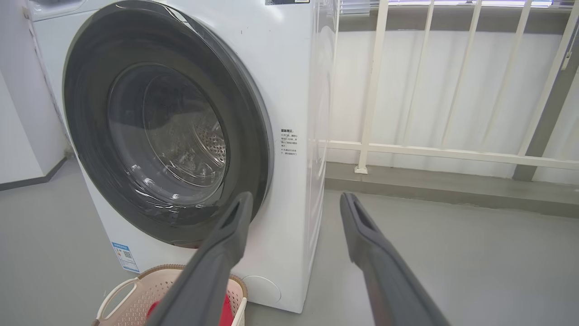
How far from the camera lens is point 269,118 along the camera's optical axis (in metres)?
0.385

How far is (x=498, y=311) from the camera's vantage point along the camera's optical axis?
589 mm

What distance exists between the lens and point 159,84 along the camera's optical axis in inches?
18.66

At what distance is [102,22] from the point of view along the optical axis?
0.354 m

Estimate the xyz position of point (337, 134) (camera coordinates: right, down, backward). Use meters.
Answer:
(0.304, -0.286, -1.346)

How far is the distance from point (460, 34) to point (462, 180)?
0.742 meters

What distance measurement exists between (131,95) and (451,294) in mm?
1012

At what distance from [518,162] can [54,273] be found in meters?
2.095

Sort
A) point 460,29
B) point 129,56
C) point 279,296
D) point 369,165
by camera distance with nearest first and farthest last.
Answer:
point 129,56
point 279,296
point 460,29
point 369,165

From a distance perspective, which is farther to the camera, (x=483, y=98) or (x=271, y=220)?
(x=483, y=98)

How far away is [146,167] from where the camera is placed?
0.558 m

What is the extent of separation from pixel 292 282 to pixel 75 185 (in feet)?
5.421

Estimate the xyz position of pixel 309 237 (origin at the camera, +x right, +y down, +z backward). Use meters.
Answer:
(0.054, 0.140, -0.558)

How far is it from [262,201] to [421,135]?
117.4cm

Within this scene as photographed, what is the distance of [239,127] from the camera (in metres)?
0.369

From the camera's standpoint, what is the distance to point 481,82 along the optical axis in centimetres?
106.6

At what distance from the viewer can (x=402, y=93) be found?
1.169 m

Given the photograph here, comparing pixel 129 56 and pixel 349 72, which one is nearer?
pixel 129 56

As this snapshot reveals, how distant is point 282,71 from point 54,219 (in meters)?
1.378

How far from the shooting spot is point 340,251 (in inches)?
32.66

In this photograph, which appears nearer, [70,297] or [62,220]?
[70,297]

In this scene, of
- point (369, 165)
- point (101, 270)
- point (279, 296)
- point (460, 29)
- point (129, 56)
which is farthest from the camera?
point (369, 165)

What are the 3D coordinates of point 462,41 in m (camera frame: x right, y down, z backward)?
(0.839, -0.674, -1.016)
